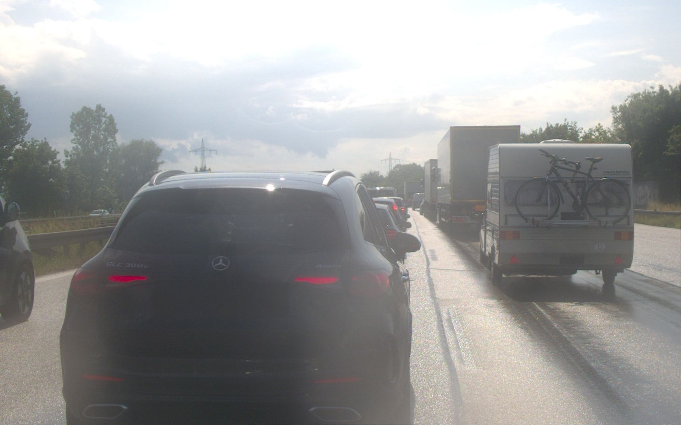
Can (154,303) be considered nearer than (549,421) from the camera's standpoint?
Yes

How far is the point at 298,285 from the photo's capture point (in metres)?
5.83

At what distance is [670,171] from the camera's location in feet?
254

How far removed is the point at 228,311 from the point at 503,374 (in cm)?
497

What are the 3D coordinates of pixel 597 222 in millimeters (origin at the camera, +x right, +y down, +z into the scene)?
(3998, 224, 18706)

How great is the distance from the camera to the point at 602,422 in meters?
8.09

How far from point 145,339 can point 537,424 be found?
355cm

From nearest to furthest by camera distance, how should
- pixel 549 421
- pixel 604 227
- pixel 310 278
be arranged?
pixel 310 278 → pixel 549 421 → pixel 604 227

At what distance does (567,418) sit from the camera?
26.5 feet

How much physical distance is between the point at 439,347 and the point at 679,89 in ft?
227

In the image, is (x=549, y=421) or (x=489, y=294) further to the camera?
(x=489, y=294)

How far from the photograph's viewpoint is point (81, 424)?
19.2 feet

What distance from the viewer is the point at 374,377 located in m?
5.83

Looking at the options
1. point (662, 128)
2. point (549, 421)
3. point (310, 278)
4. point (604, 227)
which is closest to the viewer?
point (310, 278)

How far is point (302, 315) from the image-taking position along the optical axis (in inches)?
231

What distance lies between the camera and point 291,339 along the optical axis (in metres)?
5.88

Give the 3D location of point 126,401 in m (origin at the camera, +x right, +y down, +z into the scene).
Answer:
(-1.02, 0.93, 5.87)

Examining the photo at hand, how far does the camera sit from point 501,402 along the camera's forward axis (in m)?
9.02

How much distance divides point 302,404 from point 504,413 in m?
3.18

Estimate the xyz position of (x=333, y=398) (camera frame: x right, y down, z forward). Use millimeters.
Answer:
(-22, 919, 5899)

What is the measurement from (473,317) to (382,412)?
9439mm

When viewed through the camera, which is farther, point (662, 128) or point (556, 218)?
point (662, 128)

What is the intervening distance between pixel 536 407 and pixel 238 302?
3518mm
